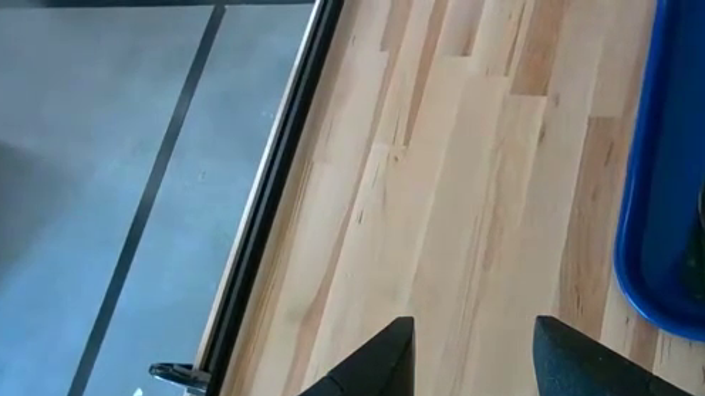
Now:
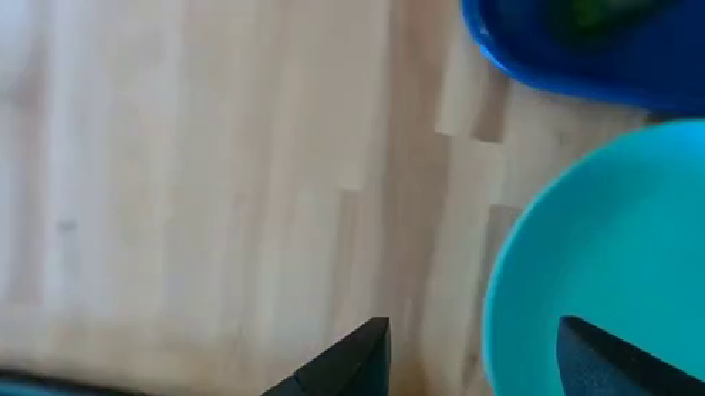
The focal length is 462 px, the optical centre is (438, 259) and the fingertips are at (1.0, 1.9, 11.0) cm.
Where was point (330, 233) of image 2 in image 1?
out of view
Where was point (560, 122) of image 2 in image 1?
[704, 362]
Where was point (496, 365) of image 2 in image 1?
out of view
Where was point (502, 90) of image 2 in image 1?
[651, 333]
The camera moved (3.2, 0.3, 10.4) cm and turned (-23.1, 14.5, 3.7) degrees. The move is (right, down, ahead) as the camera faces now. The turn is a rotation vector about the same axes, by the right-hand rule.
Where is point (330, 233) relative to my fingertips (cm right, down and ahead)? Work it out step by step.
Match in image 1: out of view, so can't triangulate
Depth ≈ 32.2 cm
Right of the camera = (x − centre x) × depth / focal length = (330 − 438) × 32.2 / 462 = -7.5 cm
Down from the camera = (y − centre y) × depth / focal length = (233 − 259) × 32.2 / 462 = -1.8 cm
From the fingertips = (right, down, depth) − fingertips = (-7.5, -1.8, 32.2) − (1.0, 1.9, 11.0) = (-8.5, -3.7, 21.2) cm
Would closing now pinch that exact spot? no
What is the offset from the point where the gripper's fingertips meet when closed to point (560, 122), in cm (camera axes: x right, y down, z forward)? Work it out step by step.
Match in image 1: (704, 362)
Lens distortion: small, but there's too little parallax to triangulate reliably
Depth ≈ 30.2 cm
Right of the camera = (x − centre x) × depth / focal length = (560 − 438) × 30.2 / 462 = 8.0 cm
Down from the camera = (y − centre y) × depth / focal length = (122 − 259) × 30.2 / 462 = -9.0 cm
From the fingertips = (right, down, depth) − fingertips = (8.0, -9.0, 30.2) − (1.0, 1.9, 11.0) = (7.0, -10.9, 19.2) cm
Would closing now pinch that exact spot? no
